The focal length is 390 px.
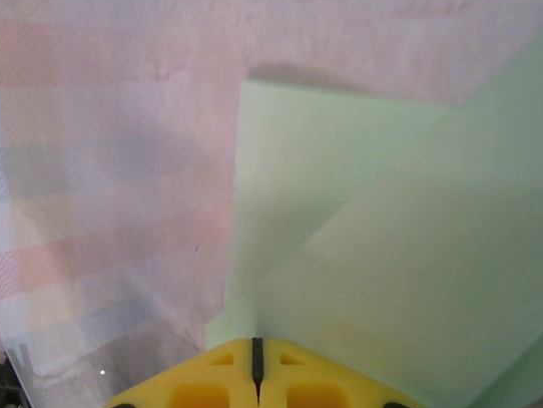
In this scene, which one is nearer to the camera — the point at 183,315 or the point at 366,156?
the point at 366,156

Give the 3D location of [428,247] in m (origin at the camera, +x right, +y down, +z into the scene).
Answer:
(0.024, 0.007, 0.061)

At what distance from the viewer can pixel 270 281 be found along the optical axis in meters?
0.088

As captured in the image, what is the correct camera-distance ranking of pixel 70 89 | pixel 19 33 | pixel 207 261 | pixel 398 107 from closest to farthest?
pixel 398 107 < pixel 207 261 < pixel 70 89 < pixel 19 33

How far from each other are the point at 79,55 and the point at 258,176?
9.9 centimetres

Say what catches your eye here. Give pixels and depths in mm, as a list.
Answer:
- paper (389, 252): 66 mm

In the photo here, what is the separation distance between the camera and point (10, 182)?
0.853 feet

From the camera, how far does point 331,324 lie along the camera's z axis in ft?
0.256

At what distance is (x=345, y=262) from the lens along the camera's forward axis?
73mm

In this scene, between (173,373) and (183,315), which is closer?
(173,373)

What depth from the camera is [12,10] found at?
187mm

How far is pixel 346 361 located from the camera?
77 millimetres

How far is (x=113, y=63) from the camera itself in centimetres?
12.3

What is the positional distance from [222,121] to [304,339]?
0.170 ft

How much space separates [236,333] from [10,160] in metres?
0.227

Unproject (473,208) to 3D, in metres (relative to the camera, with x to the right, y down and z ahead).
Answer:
(0.028, 0.001, 0.056)

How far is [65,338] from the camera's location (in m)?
0.230
